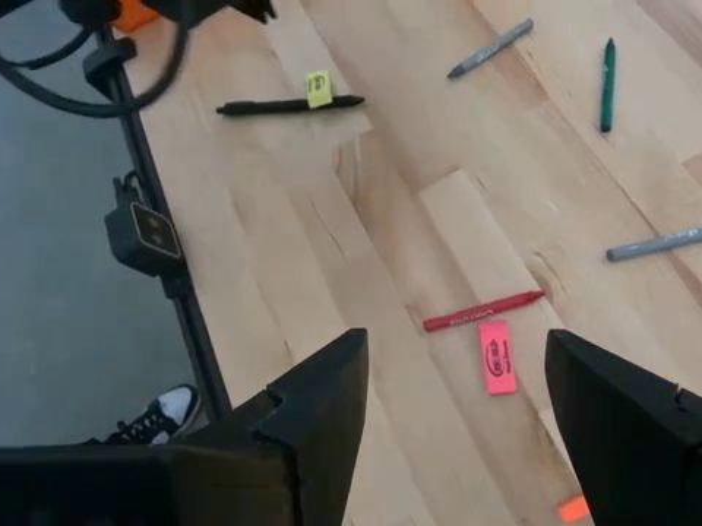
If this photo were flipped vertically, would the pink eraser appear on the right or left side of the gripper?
right
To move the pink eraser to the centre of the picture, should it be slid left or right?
left
